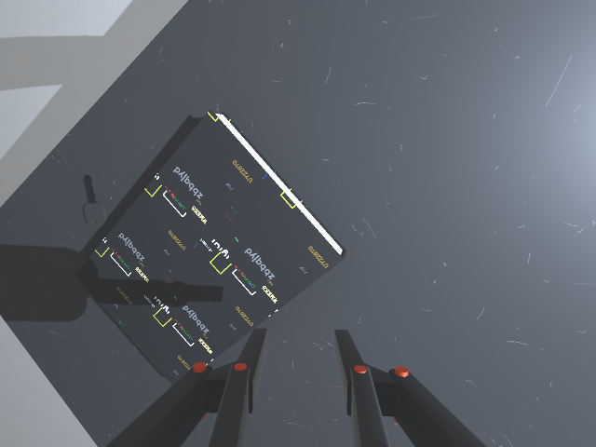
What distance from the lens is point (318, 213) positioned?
0.245 m

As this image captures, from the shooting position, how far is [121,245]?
27.6 cm

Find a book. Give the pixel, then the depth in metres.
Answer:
(208,250), 0.255 metres

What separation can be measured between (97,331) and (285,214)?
0.259 meters

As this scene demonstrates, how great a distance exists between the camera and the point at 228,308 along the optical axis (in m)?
0.263

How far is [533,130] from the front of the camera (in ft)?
0.648

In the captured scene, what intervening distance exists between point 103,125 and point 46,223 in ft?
0.421

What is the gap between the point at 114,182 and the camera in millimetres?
287

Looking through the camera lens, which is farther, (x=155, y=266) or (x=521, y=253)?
(x=155, y=266)

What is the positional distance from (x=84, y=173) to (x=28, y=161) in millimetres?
1590

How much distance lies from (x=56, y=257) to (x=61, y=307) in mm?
58

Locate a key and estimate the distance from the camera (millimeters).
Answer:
[94,208], 296 millimeters

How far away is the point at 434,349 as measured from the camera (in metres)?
0.247

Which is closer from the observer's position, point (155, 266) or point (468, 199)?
point (468, 199)

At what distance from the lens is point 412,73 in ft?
0.680

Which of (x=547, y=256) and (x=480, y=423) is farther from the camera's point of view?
(x=480, y=423)

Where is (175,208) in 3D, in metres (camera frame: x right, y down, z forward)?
(-0.097, -0.012, 0.253)

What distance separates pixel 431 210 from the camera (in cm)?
22.4

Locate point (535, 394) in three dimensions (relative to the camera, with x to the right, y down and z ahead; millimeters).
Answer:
(175, 126, 235)
